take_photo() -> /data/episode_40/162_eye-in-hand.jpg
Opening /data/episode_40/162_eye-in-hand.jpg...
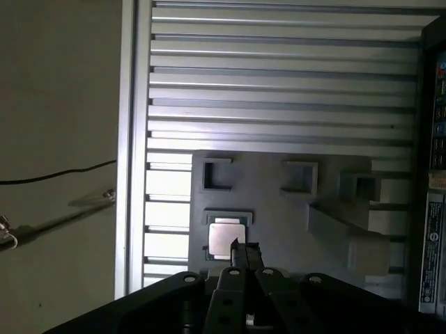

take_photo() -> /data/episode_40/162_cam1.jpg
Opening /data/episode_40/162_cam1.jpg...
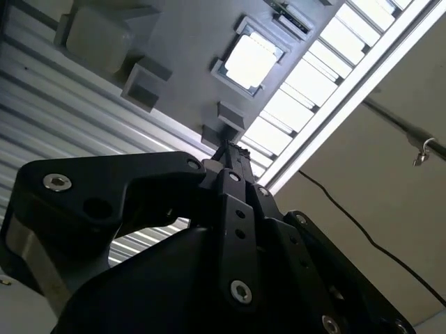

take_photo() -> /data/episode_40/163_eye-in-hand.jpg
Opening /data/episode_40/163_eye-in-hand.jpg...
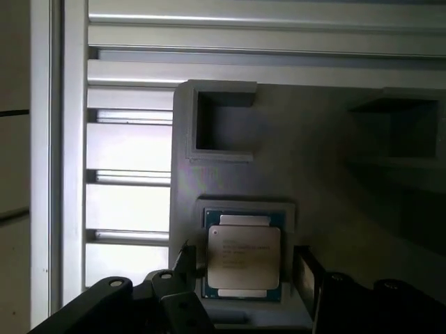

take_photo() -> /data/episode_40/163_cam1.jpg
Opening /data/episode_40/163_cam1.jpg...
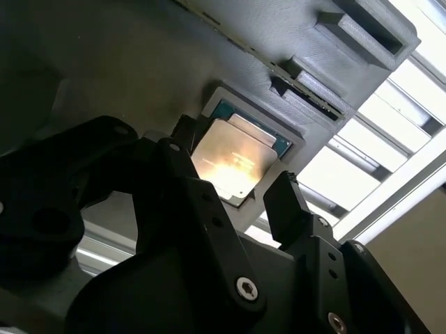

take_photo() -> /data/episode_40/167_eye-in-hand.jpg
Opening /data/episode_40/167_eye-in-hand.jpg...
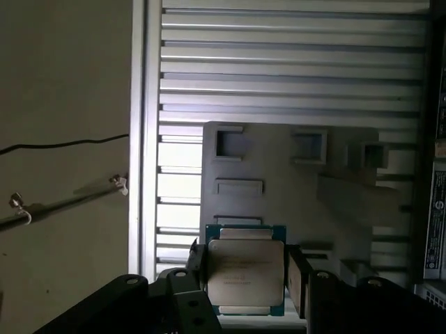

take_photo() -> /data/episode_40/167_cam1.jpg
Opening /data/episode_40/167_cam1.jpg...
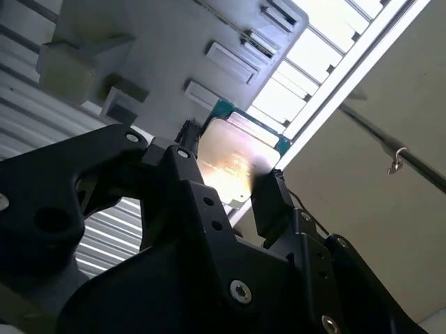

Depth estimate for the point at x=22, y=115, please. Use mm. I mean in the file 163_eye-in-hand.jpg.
~998 mm.

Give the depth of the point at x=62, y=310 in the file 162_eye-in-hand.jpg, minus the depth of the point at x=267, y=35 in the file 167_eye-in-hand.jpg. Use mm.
857 mm.

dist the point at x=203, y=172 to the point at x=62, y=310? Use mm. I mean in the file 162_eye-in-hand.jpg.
~1287 mm.

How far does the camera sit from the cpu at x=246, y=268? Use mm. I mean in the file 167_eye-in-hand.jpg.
~153 mm.

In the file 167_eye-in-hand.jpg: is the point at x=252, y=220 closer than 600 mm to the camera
Yes.

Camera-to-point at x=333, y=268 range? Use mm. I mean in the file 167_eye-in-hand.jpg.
~348 mm.

